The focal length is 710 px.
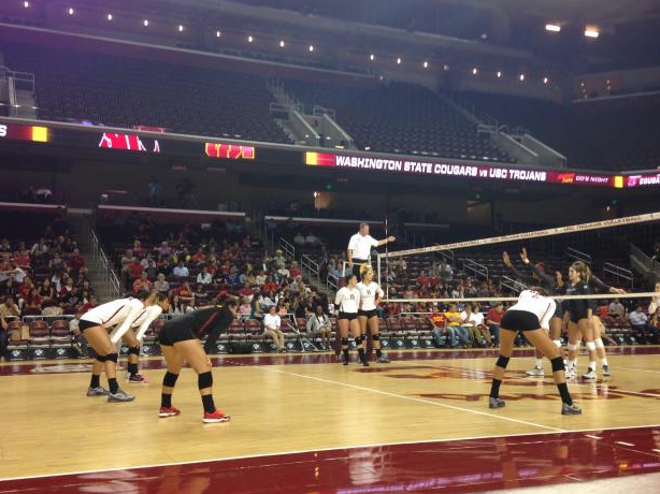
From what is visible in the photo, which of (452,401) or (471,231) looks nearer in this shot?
(452,401)

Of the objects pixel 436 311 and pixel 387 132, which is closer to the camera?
pixel 436 311

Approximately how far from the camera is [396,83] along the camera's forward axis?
117 ft

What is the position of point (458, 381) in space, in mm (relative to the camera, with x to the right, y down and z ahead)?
(1871, 1966, 10248)

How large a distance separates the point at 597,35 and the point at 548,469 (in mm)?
37983

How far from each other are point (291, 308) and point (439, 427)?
13993 millimetres

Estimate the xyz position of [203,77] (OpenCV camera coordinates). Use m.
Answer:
(-5.34, -7.16, 30.21)

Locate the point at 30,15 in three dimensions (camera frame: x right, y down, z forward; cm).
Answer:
(-1244, -962, 2980)

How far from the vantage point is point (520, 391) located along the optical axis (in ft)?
29.8

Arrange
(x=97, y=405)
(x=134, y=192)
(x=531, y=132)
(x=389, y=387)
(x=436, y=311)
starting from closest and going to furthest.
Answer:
(x=97, y=405) < (x=389, y=387) < (x=436, y=311) < (x=134, y=192) < (x=531, y=132)

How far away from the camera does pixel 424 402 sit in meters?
7.91

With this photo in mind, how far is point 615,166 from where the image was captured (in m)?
32.0

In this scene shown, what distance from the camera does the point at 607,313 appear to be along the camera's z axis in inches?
916

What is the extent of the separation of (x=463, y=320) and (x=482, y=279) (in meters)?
5.96

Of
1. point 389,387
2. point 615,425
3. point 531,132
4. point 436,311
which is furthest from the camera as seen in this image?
point 531,132

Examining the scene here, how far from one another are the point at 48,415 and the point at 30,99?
19.8m

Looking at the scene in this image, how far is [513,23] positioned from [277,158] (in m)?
19.5

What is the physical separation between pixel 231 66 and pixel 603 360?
24.9 m

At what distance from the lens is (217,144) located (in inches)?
922

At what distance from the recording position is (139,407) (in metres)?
7.76

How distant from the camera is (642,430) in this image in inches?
234

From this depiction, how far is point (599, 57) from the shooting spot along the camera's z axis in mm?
39111

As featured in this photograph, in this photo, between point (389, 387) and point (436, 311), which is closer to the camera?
point (389, 387)
